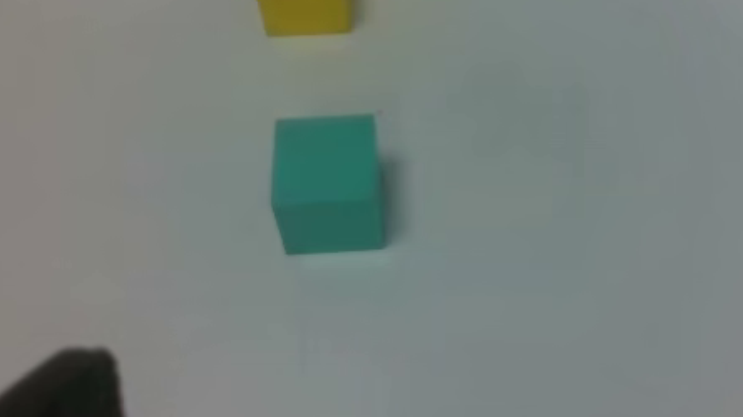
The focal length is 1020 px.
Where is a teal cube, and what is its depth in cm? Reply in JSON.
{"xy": [328, 206], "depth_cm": 37.4}
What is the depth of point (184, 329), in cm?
38.3
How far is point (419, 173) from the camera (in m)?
0.43
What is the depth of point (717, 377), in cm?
37.1
